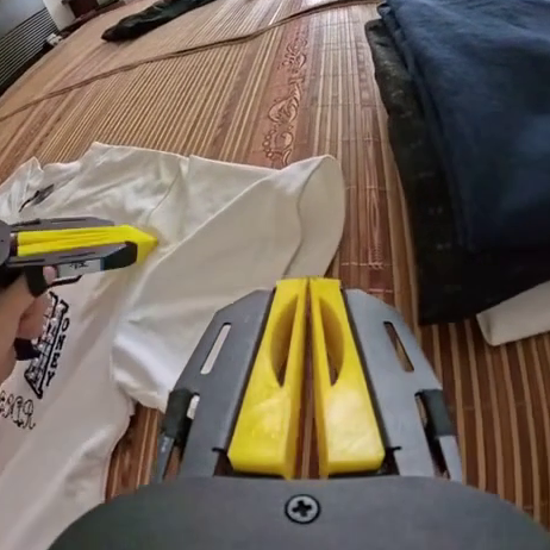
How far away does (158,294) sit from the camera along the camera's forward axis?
0.970 feet

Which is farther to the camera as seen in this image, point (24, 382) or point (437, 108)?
point (24, 382)

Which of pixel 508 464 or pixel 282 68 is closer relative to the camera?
pixel 508 464

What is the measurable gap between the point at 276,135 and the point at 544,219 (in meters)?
0.284

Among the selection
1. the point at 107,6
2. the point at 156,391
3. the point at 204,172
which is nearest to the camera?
the point at 156,391

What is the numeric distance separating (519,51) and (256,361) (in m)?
0.271

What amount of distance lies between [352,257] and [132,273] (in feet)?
0.694

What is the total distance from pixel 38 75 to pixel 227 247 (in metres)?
1.326

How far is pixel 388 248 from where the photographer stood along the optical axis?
0.244 metres

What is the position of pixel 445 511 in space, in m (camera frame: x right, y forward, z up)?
(0.026, 0.042, -0.038)

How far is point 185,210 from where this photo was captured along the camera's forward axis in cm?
33.6

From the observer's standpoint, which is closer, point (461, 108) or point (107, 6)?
point (461, 108)

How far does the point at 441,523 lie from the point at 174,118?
1.656 ft

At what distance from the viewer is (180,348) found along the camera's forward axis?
0.261 meters

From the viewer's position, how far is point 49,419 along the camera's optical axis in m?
0.275

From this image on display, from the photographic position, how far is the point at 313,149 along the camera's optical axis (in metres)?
0.319

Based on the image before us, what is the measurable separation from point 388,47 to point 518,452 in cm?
36.6

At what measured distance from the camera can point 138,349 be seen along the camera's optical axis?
27.8cm

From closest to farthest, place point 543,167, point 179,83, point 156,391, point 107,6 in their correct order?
1. point 543,167
2. point 156,391
3. point 179,83
4. point 107,6

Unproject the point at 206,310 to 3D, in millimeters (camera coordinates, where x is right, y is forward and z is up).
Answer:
(-55, 267, -28)

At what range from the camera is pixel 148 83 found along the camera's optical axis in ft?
1.769

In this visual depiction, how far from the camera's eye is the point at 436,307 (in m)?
0.186

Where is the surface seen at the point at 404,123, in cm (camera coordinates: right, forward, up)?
(9.4, 21.9, 11.2)
